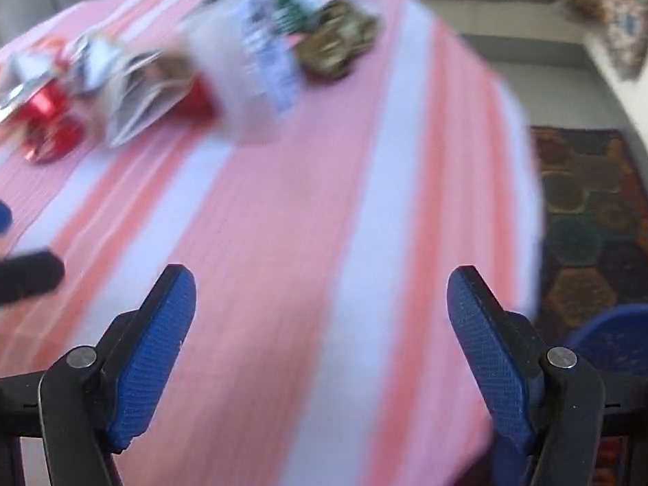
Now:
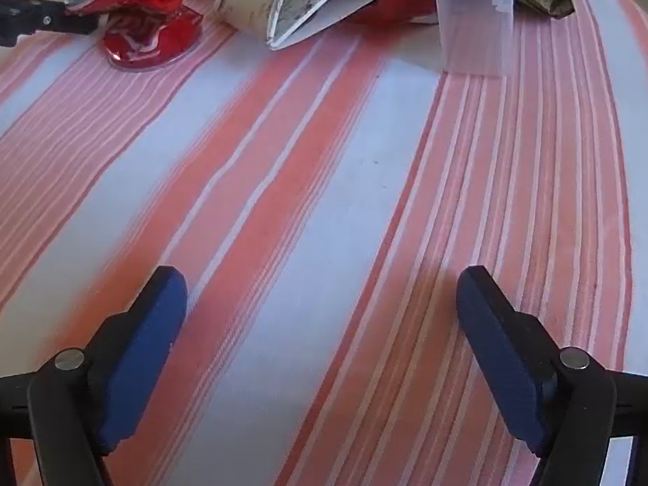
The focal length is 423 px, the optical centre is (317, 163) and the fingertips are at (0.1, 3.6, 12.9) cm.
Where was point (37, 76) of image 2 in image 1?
out of view
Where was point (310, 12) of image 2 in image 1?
[136, 117]
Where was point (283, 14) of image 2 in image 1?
[122, 120]
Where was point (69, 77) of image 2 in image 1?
[2, 173]
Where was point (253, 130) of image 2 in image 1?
[107, 202]
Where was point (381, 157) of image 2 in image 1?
[177, 214]
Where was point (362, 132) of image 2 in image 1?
[170, 197]
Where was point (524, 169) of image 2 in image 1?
[270, 208]
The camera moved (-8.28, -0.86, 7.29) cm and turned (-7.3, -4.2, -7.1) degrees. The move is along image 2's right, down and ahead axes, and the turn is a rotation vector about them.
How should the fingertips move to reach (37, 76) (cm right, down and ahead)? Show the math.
Match in image 1: out of view, so can't triangulate
Depth by eye ≈ 20.5 cm
Right of the camera ≈ -16.4 cm
Down from the camera ≈ -5.1 cm
From the fingertips = (right, down, depth) - fingertips = (-16.4, -5.1, 20.5) - (0.1, 3.6, 12.9) = (-16.5, -8.7, 7.6) cm
Between the fingers? no
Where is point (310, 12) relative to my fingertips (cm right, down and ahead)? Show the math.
Match in image 1: (136, 117)
Lens distortion: too large to triangulate
Depth by eye ≈ 16.2 cm
Right of the camera ≈ -0.3 cm
Down from the camera ≈ -6.0 cm
From the fingertips = (right, down, depth) - fingertips = (-0.3, -6.0, 16.2) - (0.1, 3.6, 12.9) = (-0.4, -9.6, 3.3) cm
Between the fingers? no
